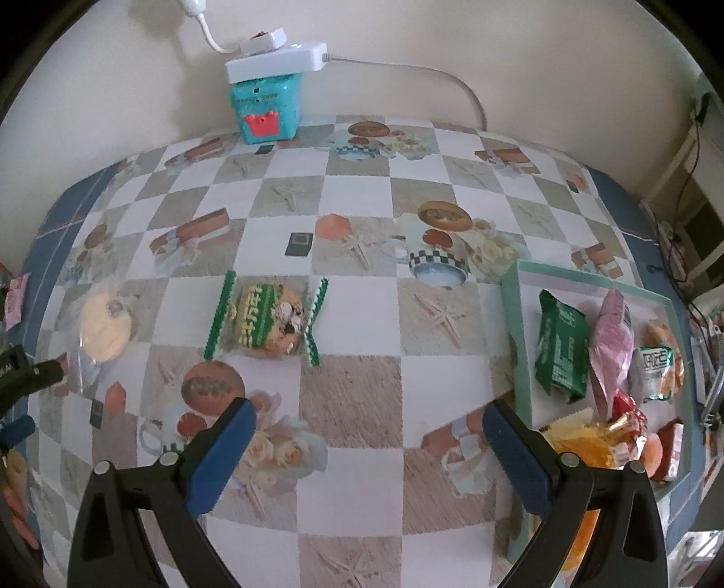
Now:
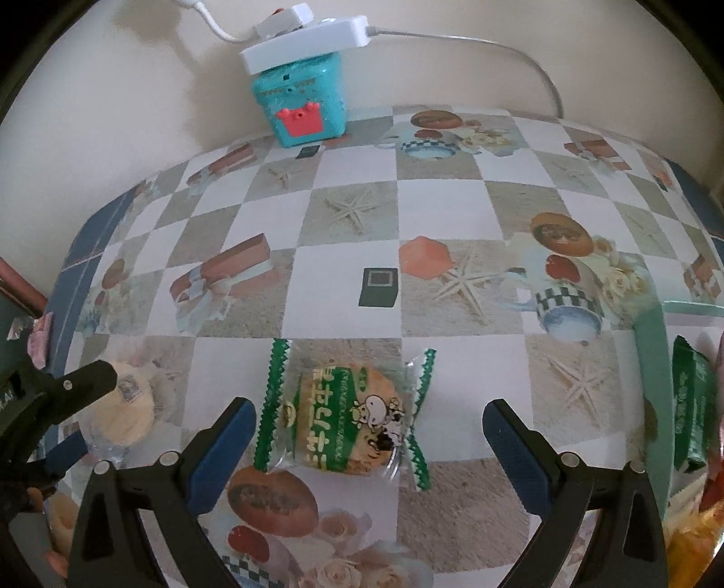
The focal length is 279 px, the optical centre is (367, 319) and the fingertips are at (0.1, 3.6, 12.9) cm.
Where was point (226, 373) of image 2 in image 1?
[190, 299]
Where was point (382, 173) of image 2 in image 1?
[315, 169]
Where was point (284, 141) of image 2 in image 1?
[247, 139]
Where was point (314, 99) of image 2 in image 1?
[274, 109]
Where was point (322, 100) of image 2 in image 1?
[280, 110]
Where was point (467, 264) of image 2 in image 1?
[361, 232]
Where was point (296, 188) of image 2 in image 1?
[252, 177]
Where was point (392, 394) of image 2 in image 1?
[296, 300]
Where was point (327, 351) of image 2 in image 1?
[261, 283]
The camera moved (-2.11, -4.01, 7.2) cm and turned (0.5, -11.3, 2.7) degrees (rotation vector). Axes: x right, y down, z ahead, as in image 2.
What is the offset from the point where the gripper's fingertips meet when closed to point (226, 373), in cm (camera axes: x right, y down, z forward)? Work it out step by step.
In image 1: (190, 299)
Lens distortion: too large to triangulate
Depth by eye ≈ 14.8 cm
Right of the camera ≈ -8.4 cm
Down from the camera ≈ 3.2 cm
Offset = (right, down, depth) - fingertips = (-8.4, 3.2, 14.8) - (0.1, 3.6, 12.9) = (-8.5, -0.4, 1.9) cm
Would the fingertips close on that exact spot? no
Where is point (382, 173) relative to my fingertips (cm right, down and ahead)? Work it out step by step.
In image 1: (315, 169)
Lens distortion: too large to triangulate
Depth by eye ≈ 19.7 cm
Right of the camera ≈ 1.2 cm
Down from the camera ≈ -11.5 cm
Offset = (right, down, depth) - fingertips = (1.2, -11.5, 19.7) - (0.1, 3.6, 12.9) = (1.1, -15.1, 6.8) cm
Would the fingertips close on that exact spot? no
